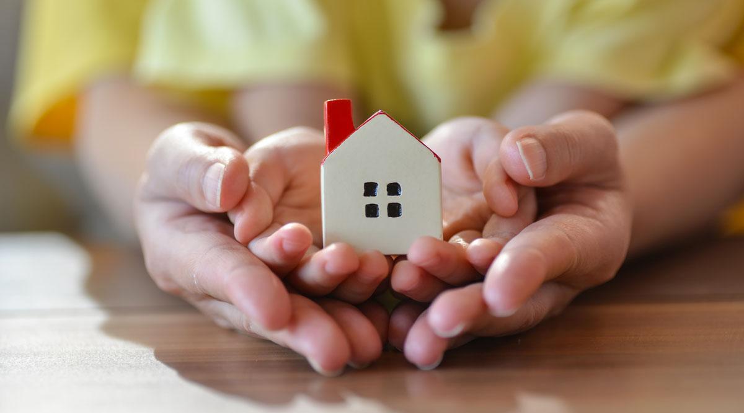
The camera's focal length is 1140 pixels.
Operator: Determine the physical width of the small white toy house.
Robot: about 5.2 cm
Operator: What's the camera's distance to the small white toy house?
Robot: about 48.6 cm
